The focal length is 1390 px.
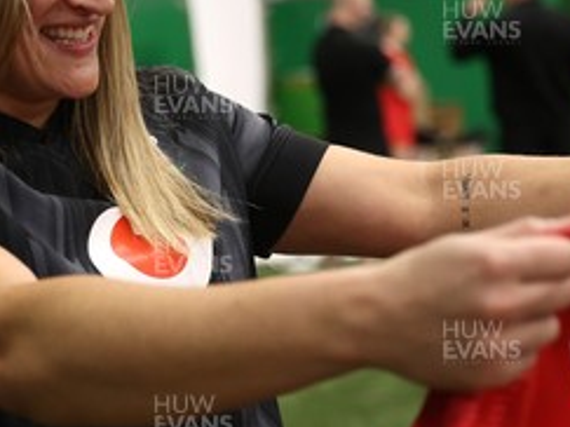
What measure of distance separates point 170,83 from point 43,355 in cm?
54

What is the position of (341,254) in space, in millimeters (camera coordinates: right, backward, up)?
(55, -1372, -40)

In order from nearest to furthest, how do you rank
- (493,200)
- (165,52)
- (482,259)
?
(482,259) < (493,200) < (165,52)

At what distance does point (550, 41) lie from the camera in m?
6.31

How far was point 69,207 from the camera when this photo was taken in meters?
1.12

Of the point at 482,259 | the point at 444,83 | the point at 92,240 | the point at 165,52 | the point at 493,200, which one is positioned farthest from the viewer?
the point at 444,83

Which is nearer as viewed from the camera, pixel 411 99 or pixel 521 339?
pixel 521 339

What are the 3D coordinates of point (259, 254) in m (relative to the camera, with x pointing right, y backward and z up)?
(-0.03, -1.37, -0.04)

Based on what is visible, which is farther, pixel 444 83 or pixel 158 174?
pixel 444 83

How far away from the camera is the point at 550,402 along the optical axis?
1.09 metres

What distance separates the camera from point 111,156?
1168 mm

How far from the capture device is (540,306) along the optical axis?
0.82 metres

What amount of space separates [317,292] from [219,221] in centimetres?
41

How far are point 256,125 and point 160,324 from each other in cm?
52

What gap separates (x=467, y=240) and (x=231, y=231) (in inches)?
17.7

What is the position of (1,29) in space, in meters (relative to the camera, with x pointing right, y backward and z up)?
(-0.22, -1.08, 0.14)

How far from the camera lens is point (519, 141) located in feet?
21.0

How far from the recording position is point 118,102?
1.21 meters

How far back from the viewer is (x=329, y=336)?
801mm

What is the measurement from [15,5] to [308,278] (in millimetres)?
387

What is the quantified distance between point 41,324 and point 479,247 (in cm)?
27

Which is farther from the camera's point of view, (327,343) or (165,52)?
(165,52)

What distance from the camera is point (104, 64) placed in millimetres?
1231
